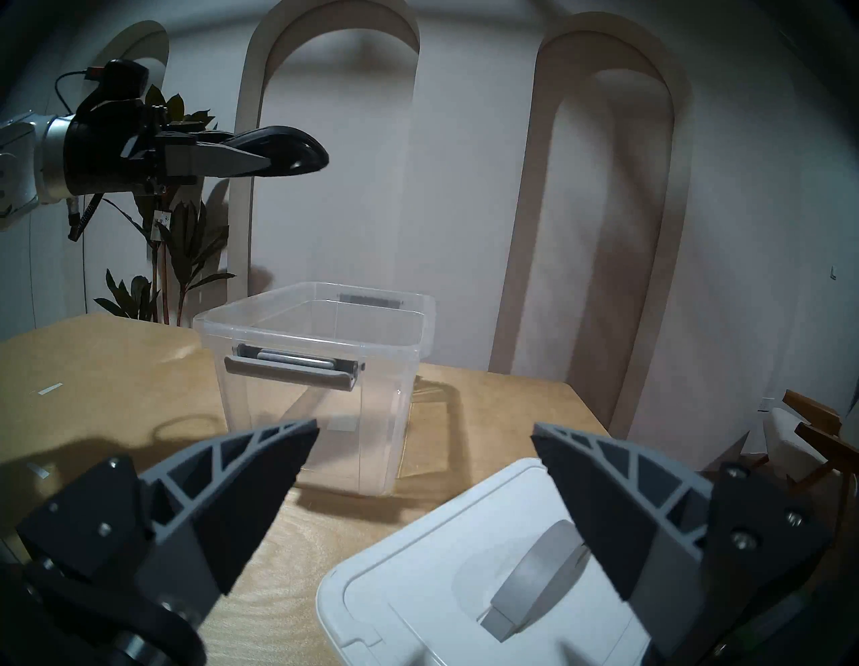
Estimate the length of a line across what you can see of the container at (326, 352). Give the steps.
Physical span ≈ 16.4 cm
Edge pixels: (217, 372), (410, 397)
Apparent span = sqrt((410 - 217)^2 + (397 - 372)^2) = 195 px
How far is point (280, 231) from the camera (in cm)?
163.5
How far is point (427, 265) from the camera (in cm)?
145.9
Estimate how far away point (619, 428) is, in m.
1.696
